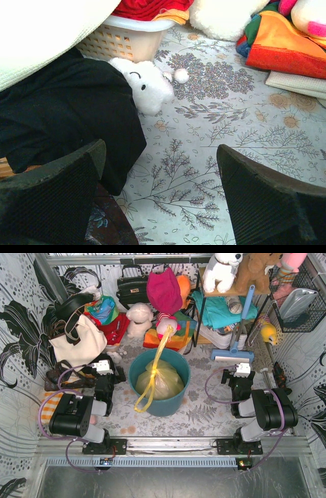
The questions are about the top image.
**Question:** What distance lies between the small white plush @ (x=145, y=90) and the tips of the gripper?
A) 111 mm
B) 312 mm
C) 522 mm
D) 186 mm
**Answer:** A)

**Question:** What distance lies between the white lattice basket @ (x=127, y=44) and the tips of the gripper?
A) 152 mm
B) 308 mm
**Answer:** A)

